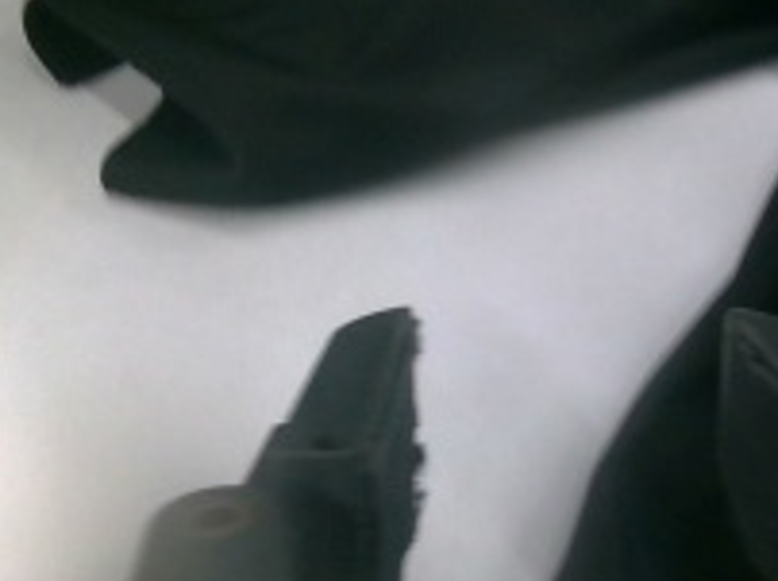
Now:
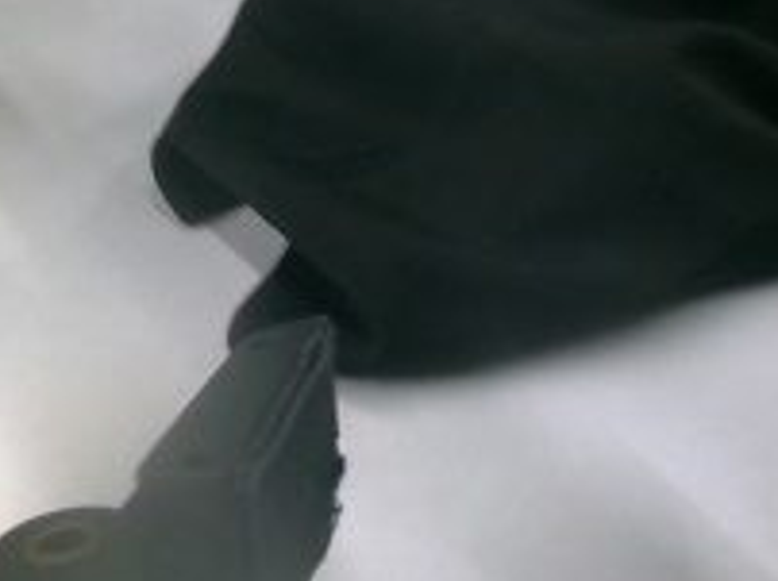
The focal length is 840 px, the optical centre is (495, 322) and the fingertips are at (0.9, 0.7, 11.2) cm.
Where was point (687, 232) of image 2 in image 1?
[523, 67]
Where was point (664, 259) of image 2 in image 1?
[504, 92]
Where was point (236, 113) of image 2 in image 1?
out of view
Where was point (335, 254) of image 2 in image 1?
[206, 100]
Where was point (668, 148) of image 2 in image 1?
out of view
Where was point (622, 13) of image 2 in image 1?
out of view
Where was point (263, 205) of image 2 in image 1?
[143, 62]
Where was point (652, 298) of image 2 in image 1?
[493, 127]
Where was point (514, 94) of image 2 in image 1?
out of view
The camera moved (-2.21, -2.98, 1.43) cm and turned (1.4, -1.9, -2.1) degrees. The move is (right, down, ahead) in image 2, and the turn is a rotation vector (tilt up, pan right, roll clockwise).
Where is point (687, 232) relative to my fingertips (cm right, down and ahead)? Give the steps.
In image 1: (523, 67)
Lens distortion: small
With the camera's turn undone = (523, 67) rotated by (-1.4, 1.9, 2.1) degrees = (560, 91)
Disparity in y = 91 - 232 = -141 px
Pixels from centre = 91 - 322 = -231 px
Depth = (focal length · move down - pixels from centre · move ahead) / disparity = (840 · (-2.98) - (-231) · 1.43) / (-141) = (-2503.2 - (-330.33)) / (-141) = -2172.87 / (-141) = 15.4 cm
Right of the camera = (x - centre x) · depth / focal length = (687 - 495) · 15.4 / 840 = 3.5 cm
Down from the camera = (y - centre y) · depth / focal length = (232 - 322) · 15.4 / 840 = -1.6 cm
Offset = (right, down, depth) - fingertips = (3.5, -1.6, 15.4) - (0.9, 0.7, 11.2) = (2.6, -2.3, 4.2) cm
Between the fingers? no
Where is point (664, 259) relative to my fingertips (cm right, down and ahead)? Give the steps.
In image 1: (504, 92)
Lens distortion: small
With the camera's turn undone = (504, 92) rotated by (-1.4, 1.9, 2.1) degrees = (540, 115)
Disparity in y = 115 - 259 = -144 px
Pixels from centre = 115 - 322 = -207 px
Depth = (focal length · move down - pixels from centre · move ahead) / disparity = (840 · (-2.98) - (-207) · 1.43) / (-144) = (-2503.2 - (-296.01)) / (-144) = -2207.19 / (-144) = 15.3 cm
Right of the camera = (x - centre x) · depth / focal length = (664 - 495) · 15.3 / 840 = 3.1 cm
Down from the camera = (y - centre y) · depth / focal length = (259 - 322) · 15.3 / 840 = -1.1 cm
Offset = (right, down, depth) - fingertips = (3.1, -1.1, 15.3) - (0.9, 0.7, 11.2) = (2.2, -1.8, 4.1) cm
Between the fingers? no
